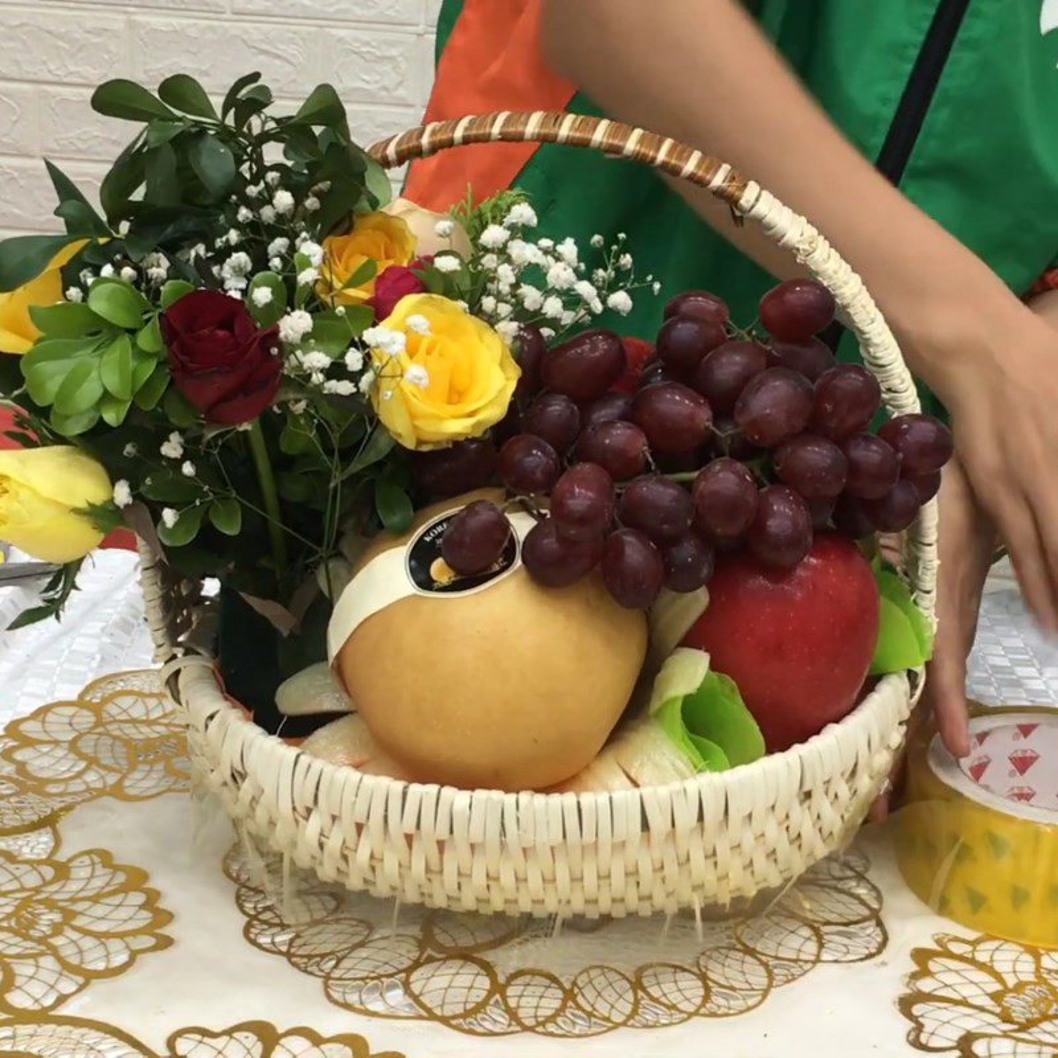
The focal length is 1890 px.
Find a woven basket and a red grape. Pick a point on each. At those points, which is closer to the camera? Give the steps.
Woven basket: at (527, 827), depth: about 60.6 cm
Red grape: at (455, 467), depth: about 66.9 cm
Compare the depths: 60.6 < 66.9
Answer: woven basket
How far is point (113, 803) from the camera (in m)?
0.75
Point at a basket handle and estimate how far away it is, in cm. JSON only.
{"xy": [746, 206], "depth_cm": 66.9}
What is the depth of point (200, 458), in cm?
65.1
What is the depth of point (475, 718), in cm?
61.5
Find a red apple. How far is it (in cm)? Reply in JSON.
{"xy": [792, 636], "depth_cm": 63.7}
